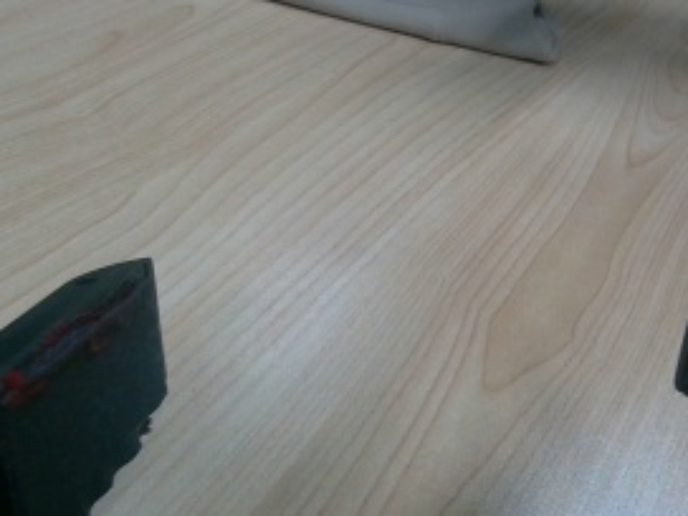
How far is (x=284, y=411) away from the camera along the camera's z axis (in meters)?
0.139

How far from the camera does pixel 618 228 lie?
0.192 metres

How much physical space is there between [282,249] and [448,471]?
0.275 feet

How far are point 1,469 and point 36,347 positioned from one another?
1.3cm

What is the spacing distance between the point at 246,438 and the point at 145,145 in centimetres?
12.3

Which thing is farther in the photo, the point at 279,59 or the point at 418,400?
the point at 279,59

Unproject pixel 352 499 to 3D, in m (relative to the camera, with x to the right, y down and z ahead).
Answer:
(0.002, 0.056, 0.125)

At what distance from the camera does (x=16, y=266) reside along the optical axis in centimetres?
16.5

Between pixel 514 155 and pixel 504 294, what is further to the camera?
pixel 514 155

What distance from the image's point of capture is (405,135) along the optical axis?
0.729ft

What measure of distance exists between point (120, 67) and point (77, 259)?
11.2cm

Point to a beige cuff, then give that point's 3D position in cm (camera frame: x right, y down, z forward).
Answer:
(428, 1), at (4.6, -13.9, 29.6)

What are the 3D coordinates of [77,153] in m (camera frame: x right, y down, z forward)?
(-0.095, -0.038, 0.202)

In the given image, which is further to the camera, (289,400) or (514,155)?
(514,155)

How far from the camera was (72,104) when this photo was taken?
0.221 metres

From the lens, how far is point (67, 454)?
2.64 inches

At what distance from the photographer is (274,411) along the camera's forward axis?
13.9cm

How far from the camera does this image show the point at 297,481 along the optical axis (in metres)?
0.127
